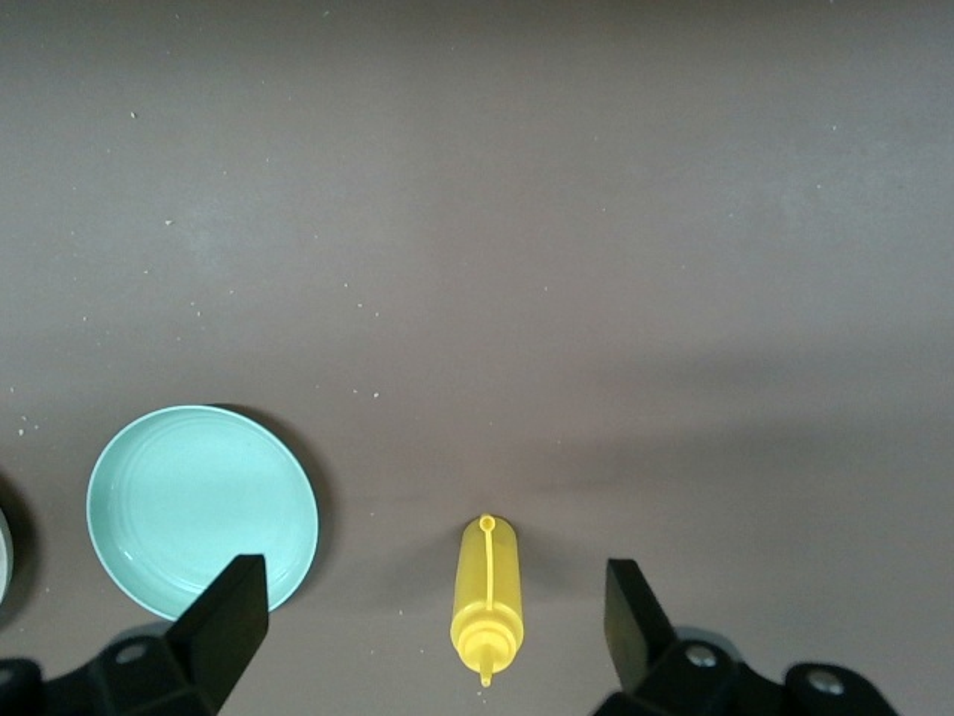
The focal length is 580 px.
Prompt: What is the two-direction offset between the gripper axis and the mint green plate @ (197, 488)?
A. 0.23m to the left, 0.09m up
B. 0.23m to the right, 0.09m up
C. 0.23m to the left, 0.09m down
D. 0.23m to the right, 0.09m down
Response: C.

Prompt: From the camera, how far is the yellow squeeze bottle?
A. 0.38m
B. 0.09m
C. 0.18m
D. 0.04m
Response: A.

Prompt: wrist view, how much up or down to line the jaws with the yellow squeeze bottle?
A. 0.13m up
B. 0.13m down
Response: B.

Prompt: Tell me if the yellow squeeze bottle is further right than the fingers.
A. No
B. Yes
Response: B.

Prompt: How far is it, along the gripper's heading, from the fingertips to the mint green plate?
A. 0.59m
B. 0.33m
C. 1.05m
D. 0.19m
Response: B.

